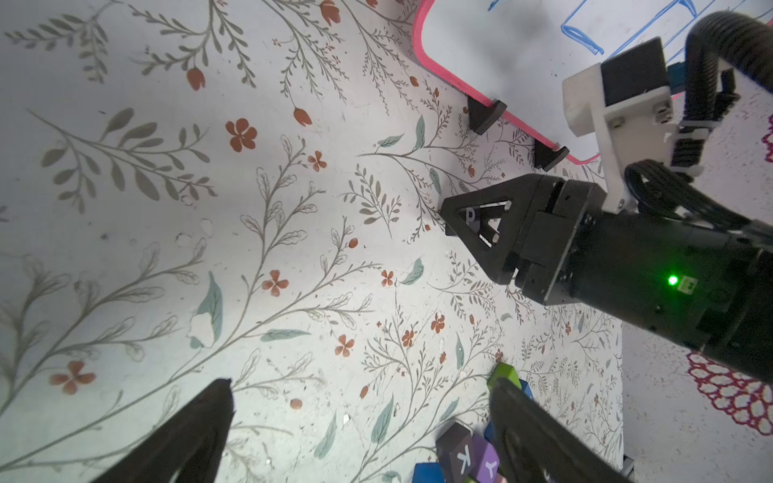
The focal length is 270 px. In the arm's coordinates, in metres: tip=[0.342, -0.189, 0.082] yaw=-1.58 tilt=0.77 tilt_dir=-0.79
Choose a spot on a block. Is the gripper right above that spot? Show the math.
Block: at (455, 443)
Where the gripper would land: (295, 334)
Offset right in the picture ≈ 0.132 m
Offset up in the picture ≈ -0.102 m
Picture right, in the arm's axes = (cos(yaw), sin(yaw)) = (cos(-1.58), sin(-1.58)) = (-0.009, -1.000)
Picture up, in the arm's axes = (-sin(yaw), cos(yaw)) = (1.000, -0.009)
Move = offset right · picture right + offset up · picture up = 0.132 · (-0.009, -1.000) + (-0.102) · (1.000, -0.009) = (-0.103, -0.131) m
Goal = tip + move = (0.342, -0.189) + (-0.103, -0.131) = (0.239, -0.320) m
Distance to move = √((-0.103)² + (-0.131)²) = 0.167 m
Lined up (within 0.02 m)? 0.167 ≥ 0.02, so no
